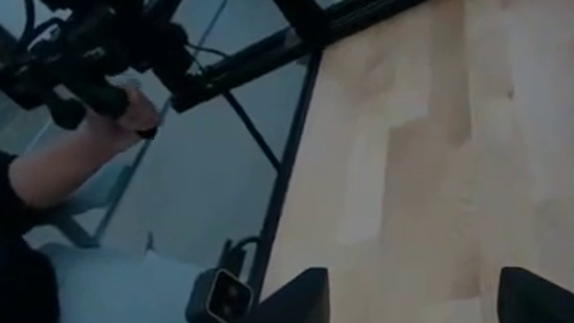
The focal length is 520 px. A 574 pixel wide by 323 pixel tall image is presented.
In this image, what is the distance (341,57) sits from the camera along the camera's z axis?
0.736 m

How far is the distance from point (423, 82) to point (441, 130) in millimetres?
96

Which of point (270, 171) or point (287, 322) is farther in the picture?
point (270, 171)

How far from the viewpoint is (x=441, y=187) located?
441 millimetres

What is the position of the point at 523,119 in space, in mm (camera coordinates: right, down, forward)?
(207, -37, 437)

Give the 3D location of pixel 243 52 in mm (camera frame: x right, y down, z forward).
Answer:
(-66, -175, 874)

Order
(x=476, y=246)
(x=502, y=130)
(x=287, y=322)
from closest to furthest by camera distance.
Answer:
(x=287, y=322) → (x=476, y=246) → (x=502, y=130)

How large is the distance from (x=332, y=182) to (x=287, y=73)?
31.0cm

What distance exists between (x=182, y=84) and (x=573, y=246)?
27.90 inches

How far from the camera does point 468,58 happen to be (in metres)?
0.552

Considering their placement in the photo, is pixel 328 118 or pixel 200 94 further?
pixel 200 94

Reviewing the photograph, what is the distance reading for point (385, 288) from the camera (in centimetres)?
40.0

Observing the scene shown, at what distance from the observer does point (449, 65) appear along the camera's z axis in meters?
0.566

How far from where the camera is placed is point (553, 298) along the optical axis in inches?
3.17

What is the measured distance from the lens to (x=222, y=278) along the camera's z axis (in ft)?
1.494

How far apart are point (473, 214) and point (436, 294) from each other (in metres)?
0.075

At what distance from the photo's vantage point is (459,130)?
1.568 feet

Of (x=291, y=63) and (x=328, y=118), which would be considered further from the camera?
(x=291, y=63)

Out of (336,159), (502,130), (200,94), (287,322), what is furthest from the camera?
(200,94)

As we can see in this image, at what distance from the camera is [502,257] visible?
1.162ft

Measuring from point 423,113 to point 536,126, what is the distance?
0.131 metres

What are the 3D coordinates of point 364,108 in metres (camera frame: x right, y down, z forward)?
(0.091, -0.061, 0.606)

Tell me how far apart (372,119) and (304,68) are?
9.19 inches
